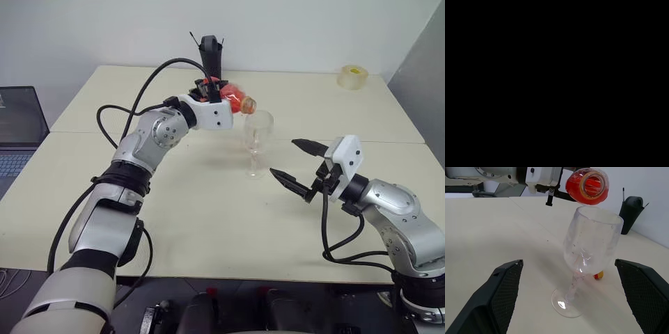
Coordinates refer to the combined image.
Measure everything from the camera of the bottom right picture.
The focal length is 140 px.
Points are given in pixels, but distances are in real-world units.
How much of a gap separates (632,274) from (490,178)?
9.75 inches

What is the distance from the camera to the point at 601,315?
0.25m

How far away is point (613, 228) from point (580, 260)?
0.185ft

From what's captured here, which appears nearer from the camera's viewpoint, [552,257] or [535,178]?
[535,178]

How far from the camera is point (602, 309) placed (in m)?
0.26

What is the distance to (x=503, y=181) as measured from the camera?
229 mm

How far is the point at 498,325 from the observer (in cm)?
6.4

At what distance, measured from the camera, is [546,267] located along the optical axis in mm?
326

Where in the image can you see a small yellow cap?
(598, 275)

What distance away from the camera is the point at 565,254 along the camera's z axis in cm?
19.9

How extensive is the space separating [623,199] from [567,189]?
0.43 meters

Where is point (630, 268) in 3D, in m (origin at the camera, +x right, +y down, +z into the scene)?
(0.045, 0.012, 0.086)

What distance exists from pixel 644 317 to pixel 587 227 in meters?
0.11

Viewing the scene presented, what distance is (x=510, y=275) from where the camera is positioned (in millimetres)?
80

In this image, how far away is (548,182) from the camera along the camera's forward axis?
0.18m

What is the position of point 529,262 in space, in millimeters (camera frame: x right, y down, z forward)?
(-66, 30, 328)

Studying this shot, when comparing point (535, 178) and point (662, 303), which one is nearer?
point (662, 303)

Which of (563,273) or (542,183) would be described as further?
(563,273)
